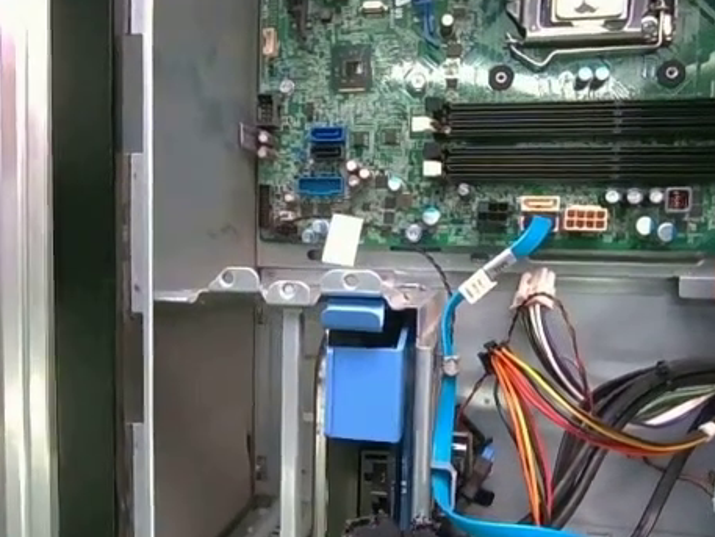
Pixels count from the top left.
### What's the depth to the spot at pixel (147, 61), in mm? No need to be exact. Return JSON.
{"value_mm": 176}

### What's the depth to the spot at pixel (556, 38), in mm? No need to be exact. Return JSON.
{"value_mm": 297}

### What's the depth to the spot at pixel (379, 390), in mm? No need to be exact. Return JSON.
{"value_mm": 175}

